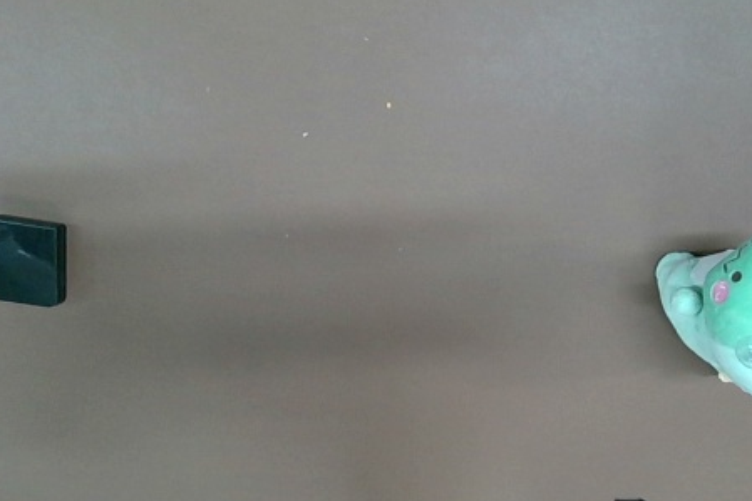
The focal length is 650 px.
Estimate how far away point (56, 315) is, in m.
0.659
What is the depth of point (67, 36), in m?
0.592
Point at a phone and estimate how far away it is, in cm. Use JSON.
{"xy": [24, 260], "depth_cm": 62.7}
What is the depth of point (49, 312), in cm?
65.9
